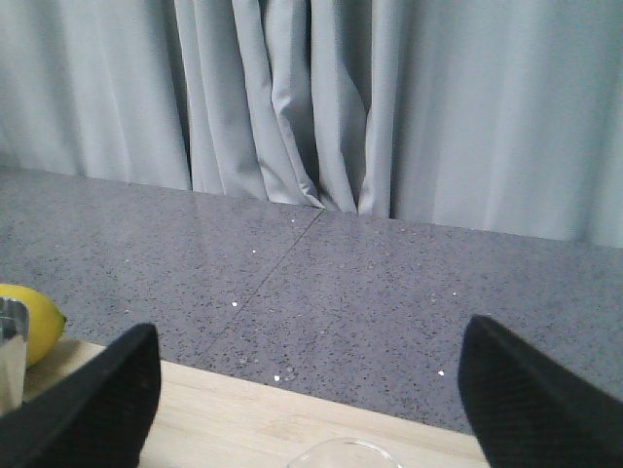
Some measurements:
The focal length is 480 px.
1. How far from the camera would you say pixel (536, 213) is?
Roughly 539 mm.
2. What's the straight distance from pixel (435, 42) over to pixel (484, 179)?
Roughly 163 mm.
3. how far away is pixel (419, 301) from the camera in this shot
Roughly 432 mm.
